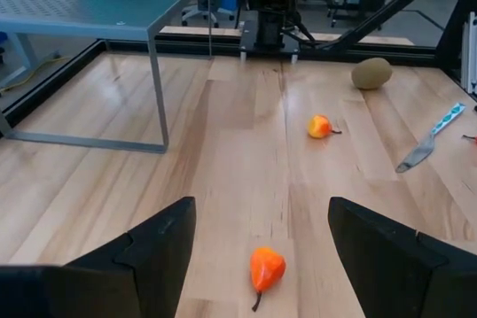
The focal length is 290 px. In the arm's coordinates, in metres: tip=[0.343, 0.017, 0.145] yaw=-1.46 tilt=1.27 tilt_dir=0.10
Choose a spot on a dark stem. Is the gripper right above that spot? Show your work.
Dark stem: pixel (256, 305)
Spot straight below the gripper: below the picture
Gap right in the picture: about 0.007 m
Gap up in the picture: about 0.037 m
Picture right, in the arm's axes = (cos(yaw), sin(yaw)) = (cos(-1.46), sin(-1.46)) = (0.111, -0.994)
Picture up, in the arm's axes = (-sin(yaw), cos(yaw)) = (0.994, 0.111)
Move = gap right * picture right + gap up * picture up = 0.007 * (0.111, -0.994) + 0.037 * (0.994, 0.111) = (0.038, -0.003) m
New position = tip + move = (0.343, 0.017) + (0.038, -0.003) = (0.381, 0.014) m
Distance to move = sqrt(0.038^2 + (-0.003)^2) = 0.038 m
Lined up (within 0.02 m)? 0.038 >= 0.02, so no
